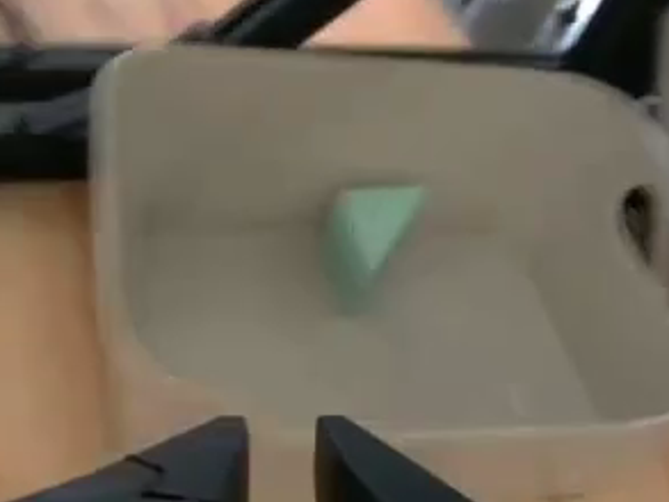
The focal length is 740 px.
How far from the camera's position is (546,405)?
0.286 meters

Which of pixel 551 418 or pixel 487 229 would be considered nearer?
pixel 551 418

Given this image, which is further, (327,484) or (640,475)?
(640,475)

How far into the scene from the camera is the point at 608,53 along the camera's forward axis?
1.176 ft

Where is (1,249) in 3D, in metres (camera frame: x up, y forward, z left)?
(0.001, 0.271, 0.128)

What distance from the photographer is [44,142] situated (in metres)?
0.289

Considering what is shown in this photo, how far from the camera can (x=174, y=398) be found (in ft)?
0.582

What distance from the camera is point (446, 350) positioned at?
0.290 metres

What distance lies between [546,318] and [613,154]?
2.64 inches

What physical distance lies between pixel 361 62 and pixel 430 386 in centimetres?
11.9

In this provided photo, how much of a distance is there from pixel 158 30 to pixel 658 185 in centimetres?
25.3

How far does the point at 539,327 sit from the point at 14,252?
0.210 meters

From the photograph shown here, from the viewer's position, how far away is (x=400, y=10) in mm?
475

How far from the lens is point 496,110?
0.290 m

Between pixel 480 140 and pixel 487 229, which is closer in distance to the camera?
pixel 480 140

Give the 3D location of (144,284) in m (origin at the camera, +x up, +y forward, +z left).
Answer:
(-0.013, 0.278, 0.073)

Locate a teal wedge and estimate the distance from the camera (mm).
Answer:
(373, 236), 291 mm

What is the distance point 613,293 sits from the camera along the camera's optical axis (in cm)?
30.2
